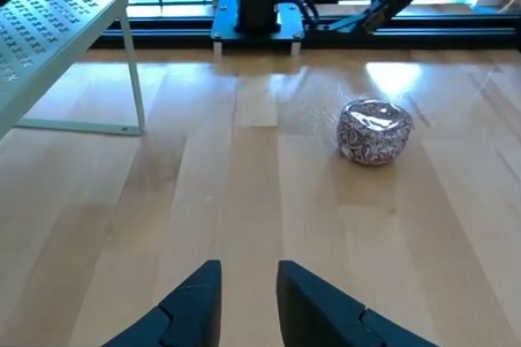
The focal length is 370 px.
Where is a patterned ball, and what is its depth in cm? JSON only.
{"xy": [375, 125], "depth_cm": 32.0}
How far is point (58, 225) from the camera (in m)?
0.308
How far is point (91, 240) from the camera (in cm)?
29.6
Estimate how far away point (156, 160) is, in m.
0.360
